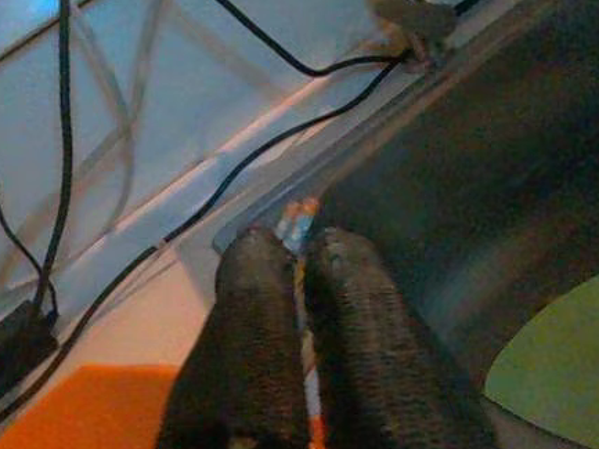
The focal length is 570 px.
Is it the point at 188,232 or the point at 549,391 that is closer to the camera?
the point at 549,391

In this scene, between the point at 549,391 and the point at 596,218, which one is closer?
the point at 549,391

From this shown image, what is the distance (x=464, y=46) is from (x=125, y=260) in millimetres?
354

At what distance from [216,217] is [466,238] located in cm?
21.5

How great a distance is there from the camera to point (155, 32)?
0.445 metres

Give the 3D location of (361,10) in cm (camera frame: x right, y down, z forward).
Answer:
(5.6, -19.6, 51.8)

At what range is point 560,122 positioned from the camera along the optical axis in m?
0.513

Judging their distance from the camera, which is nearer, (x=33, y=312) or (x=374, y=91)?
(x=33, y=312)

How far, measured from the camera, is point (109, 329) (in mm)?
422

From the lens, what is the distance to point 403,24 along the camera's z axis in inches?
18.10

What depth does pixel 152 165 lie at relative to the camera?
0.484m

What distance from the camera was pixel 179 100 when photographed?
0.475 metres

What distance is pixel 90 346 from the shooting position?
0.417m

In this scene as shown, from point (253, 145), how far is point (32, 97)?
7.54 inches

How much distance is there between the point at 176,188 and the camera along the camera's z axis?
0.495 meters

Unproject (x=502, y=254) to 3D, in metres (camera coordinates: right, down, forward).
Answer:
(0.172, 0.026, 0.497)

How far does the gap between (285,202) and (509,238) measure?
7.95 inches

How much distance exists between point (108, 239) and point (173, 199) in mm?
66

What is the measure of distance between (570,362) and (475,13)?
0.338m

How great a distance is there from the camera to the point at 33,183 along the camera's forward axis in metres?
0.430

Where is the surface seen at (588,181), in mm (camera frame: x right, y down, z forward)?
(251, -38, 513)
